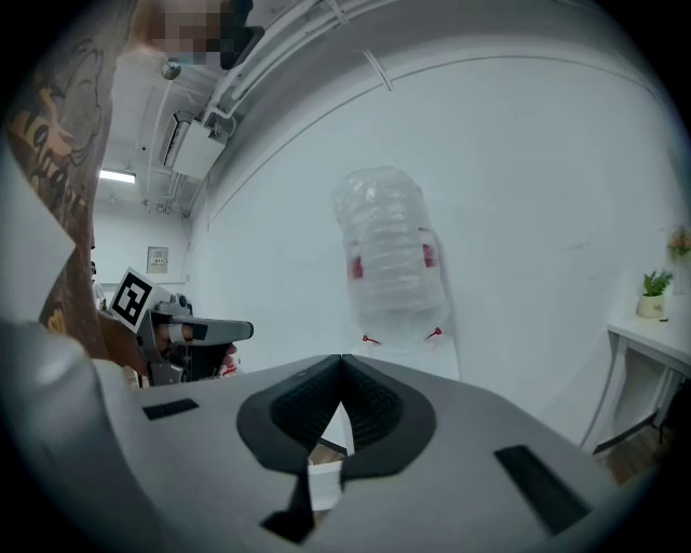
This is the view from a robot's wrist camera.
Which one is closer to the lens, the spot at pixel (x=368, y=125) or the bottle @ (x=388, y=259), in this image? the bottle @ (x=388, y=259)
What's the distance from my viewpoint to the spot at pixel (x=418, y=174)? about 562 mm
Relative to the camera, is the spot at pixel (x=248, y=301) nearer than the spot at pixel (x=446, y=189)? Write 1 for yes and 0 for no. 0
